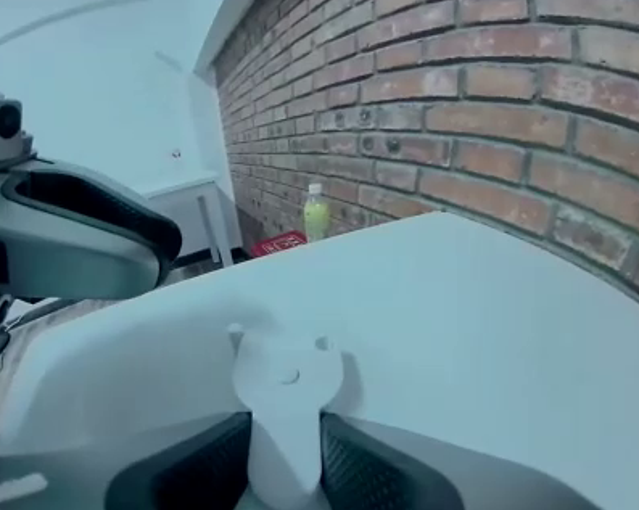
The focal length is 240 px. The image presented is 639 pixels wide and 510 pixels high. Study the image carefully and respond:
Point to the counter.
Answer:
(531, 316)

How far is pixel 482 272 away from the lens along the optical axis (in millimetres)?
232

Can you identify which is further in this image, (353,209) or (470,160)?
(353,209)

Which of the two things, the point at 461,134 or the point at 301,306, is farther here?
the point at 461,134

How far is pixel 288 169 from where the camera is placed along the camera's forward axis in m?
0.89

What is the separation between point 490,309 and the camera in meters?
0.18

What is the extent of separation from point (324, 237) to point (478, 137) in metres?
0.40

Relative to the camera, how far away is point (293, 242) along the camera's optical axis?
840 mm

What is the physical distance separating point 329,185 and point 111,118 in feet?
5.25

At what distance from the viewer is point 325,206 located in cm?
60.6

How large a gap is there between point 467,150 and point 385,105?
0.649ft

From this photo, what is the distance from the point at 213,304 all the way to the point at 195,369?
6.8 centimetres

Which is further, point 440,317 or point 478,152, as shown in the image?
point 478,152

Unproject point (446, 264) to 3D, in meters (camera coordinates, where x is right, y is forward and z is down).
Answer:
(0.134, 0.246, 0.007)

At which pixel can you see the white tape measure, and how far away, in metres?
(287, 386), 0.101 metres

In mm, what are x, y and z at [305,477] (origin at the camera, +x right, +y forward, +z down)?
(-4, 79, 95)

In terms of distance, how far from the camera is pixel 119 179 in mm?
1341

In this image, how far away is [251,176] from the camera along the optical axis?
1260 mm

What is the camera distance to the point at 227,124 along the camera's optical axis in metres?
1.40
